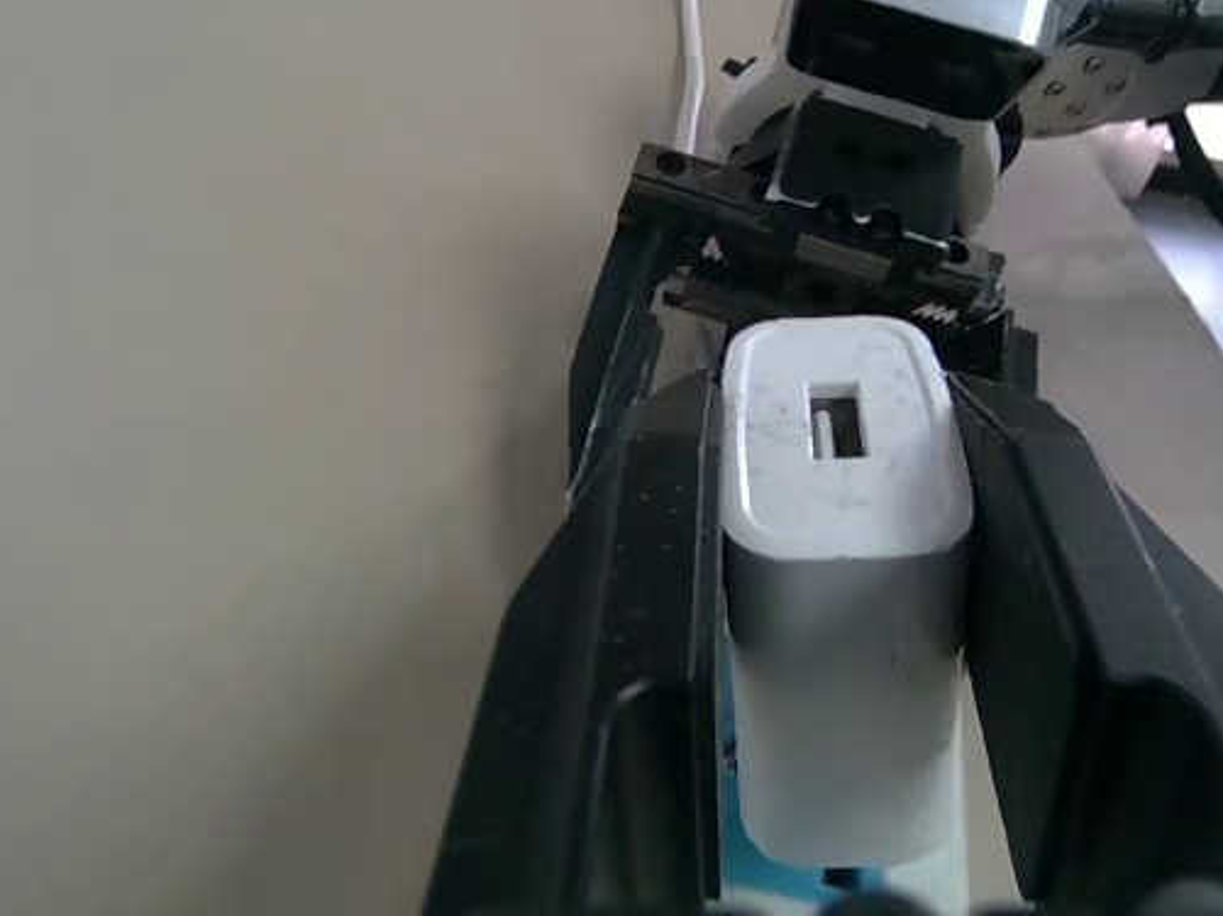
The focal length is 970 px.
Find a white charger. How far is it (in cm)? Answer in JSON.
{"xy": [848, 597], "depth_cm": 8.0}
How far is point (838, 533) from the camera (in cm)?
8.0
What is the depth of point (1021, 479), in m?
0.076
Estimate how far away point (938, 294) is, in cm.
19.3
